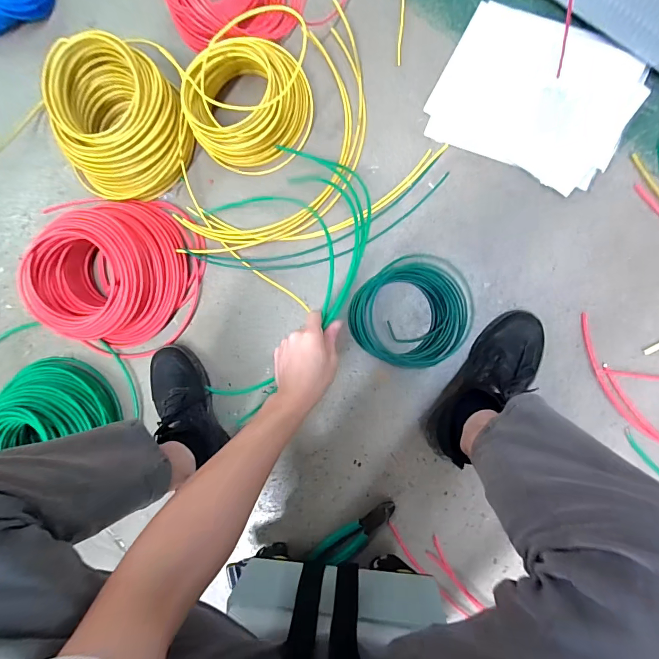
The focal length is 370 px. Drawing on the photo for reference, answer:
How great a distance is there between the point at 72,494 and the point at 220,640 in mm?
210

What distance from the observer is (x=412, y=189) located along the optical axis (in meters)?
0.674

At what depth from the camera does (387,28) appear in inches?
26.39

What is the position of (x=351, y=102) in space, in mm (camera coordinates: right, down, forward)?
(40, -415, 683)

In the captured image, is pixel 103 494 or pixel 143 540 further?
pixel 103 494

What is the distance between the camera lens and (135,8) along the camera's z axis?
76.3 centimetres

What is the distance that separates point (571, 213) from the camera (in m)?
0.635

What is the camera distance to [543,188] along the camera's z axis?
0.642 m

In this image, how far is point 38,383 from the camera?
0.684 m

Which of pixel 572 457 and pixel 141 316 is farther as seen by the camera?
pixel 141 316

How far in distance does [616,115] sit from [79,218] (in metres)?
0.918

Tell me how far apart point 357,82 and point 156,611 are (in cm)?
79.6

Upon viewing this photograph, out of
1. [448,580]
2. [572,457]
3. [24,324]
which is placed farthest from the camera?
[24,324]

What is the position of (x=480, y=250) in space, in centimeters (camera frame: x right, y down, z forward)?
(26.8, -14.0, 66.2)

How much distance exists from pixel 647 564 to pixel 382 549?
1.830 ft

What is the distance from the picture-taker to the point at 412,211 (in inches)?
26.54

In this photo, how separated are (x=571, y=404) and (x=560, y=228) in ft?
0.987

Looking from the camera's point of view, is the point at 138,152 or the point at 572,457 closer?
the point at 572,457

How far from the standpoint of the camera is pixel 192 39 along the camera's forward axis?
696 millimetres

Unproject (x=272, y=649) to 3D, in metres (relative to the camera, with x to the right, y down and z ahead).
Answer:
(-0.061, 0.343, 0.400)

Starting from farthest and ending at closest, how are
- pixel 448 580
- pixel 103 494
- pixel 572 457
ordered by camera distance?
pixel 448 580 → pixel 103 494 → pixel 572 457

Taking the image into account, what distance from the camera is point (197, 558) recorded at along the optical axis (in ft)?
1.070

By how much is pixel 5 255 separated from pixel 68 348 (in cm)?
24.7
